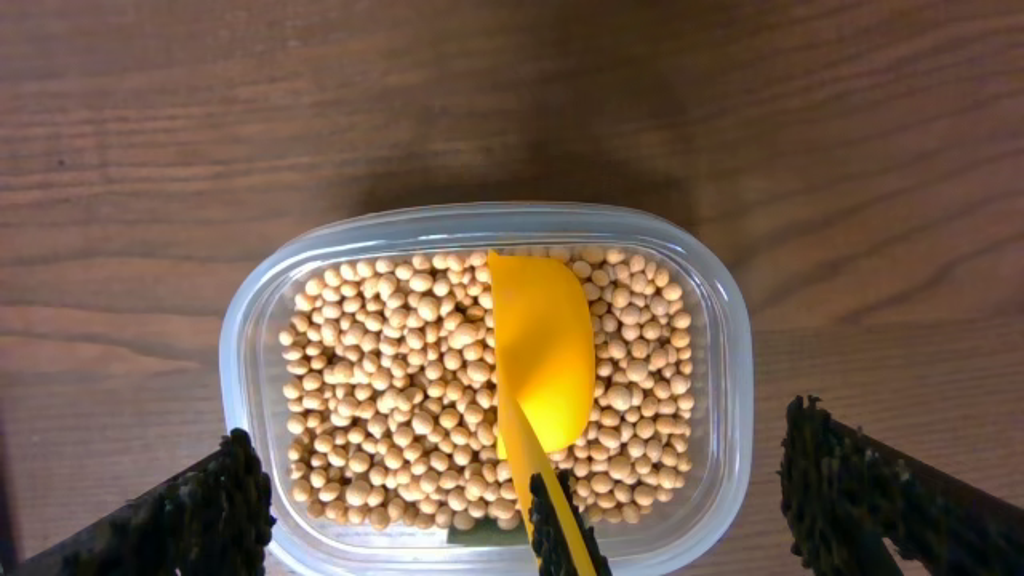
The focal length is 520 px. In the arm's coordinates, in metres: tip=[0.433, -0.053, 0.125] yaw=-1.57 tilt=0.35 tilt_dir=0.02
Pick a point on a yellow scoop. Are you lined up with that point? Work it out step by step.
Yellow scoop: pixel (541, 312)
Going straight down, the gripper lands at: (508, 401)
Error right in the image: about 0.009 m
Error up in the image: about 0.023 m
Image right, in the arm's axes = (cos(yaw), sin(yaw)) = (cos(-1.57), sin(-1.57)) = (0.001, -1.000)
Image up, in the arm's axes = (-sin(yaw), cos(yaw)) = (1.000, 0.001)
Move = error right * image right + error up * image up = 0.009 * (0.001, -1.000) + 0.023 * (1.000, 0.001) = (0.023, -0.009) m
New position = tip + move = (0.433, -0.053) + (0.023, -0.009) = (0.456, -0.062) m
Distance to move = sqrt(0.023^2 + (-0.009)^2) = 0.025 m
Lined up (within 0.02 m)? 0.025 >= 0.02, so no
